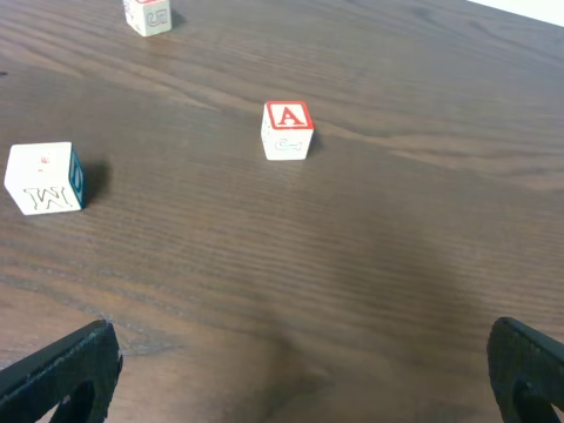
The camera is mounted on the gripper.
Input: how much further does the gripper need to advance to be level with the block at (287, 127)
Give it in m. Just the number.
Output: 0.184
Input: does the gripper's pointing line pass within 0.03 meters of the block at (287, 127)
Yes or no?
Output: yes
